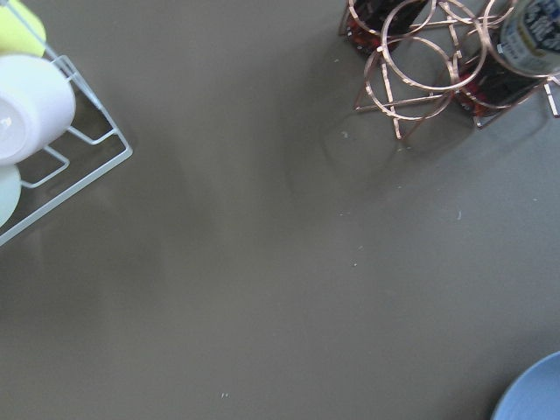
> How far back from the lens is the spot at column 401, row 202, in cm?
Approximately 41.3 centimeters
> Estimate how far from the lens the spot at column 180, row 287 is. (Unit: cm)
Approximately 39.7 centimeters
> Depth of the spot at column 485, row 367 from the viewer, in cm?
Approximately 38.8 centimeters
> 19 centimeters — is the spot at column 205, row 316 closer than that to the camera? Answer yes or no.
No
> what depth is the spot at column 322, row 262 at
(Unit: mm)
Approximately 402 millimeters
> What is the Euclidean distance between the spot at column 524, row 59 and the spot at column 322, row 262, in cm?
Approximately 24.7 centimeters
